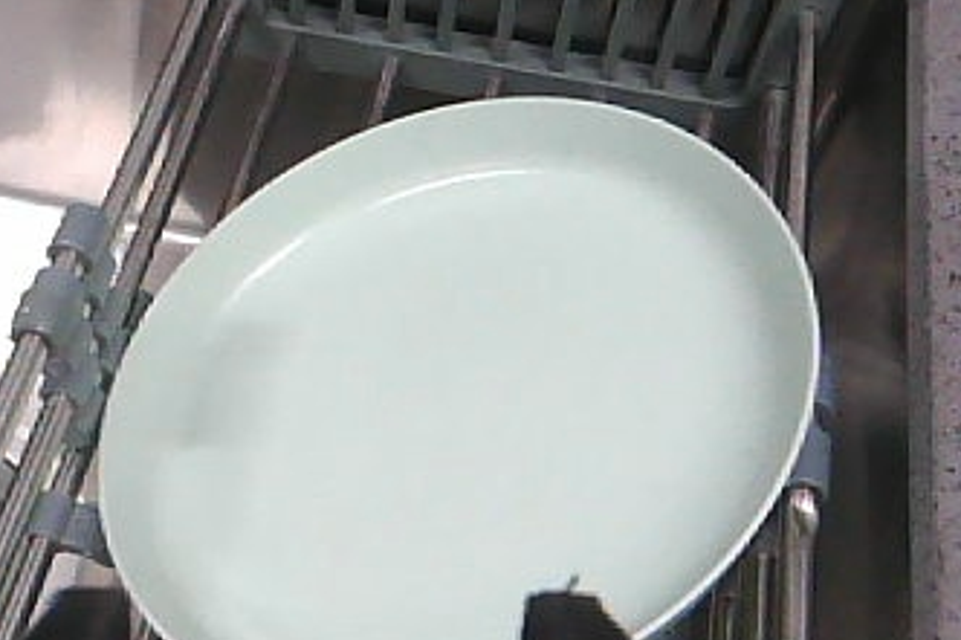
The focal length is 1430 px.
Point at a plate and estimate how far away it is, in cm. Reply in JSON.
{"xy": [487, 360], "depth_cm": 37.1}
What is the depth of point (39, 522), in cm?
33.2
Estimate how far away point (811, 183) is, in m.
0.42
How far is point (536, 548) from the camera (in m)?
0.33
